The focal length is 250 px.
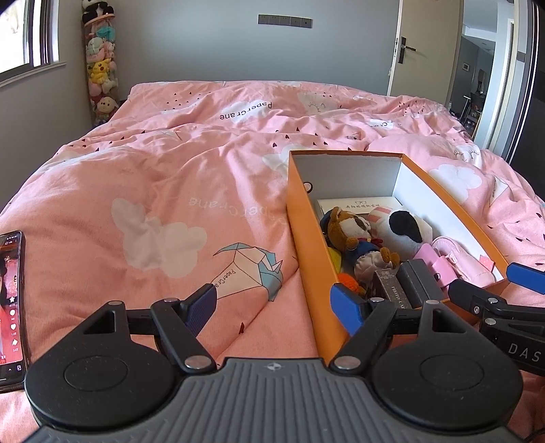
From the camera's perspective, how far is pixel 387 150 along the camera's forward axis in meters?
0.53

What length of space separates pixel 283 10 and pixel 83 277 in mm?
2185

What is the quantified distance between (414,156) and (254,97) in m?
0.56

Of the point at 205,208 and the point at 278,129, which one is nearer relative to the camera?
the point at 205,208

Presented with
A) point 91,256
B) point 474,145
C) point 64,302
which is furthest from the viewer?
point 474,145

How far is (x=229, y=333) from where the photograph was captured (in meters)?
0.27

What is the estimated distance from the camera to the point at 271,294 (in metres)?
0.32

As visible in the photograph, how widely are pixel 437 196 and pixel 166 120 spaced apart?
0.73m

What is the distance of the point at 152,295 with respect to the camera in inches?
10.46

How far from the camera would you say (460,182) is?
0.38m

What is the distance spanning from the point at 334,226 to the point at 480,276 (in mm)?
207

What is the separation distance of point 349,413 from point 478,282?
269 mm

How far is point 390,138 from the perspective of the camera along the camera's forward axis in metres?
0.57

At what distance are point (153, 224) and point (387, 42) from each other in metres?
2.36

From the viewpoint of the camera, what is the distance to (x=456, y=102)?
3292 millimetres

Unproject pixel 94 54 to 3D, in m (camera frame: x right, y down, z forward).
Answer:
(-1.370, -1.320, 1.213)

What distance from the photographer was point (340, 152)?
39.5 cm

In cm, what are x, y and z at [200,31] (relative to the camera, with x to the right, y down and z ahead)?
(-57.4, -153.1, 147.6)

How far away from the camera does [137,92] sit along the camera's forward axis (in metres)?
0.94

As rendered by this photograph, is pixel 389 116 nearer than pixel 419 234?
No

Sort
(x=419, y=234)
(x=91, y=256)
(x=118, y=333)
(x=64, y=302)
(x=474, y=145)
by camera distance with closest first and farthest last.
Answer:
(x=118, y=333) → (x=64, y=302) → (x=91, y=256) → (x=419, y=234) → (x=474, y=145)

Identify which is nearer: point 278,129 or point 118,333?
point 118,333

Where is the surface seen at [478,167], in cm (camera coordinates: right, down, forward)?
(62.8, -18.6, 57.1)
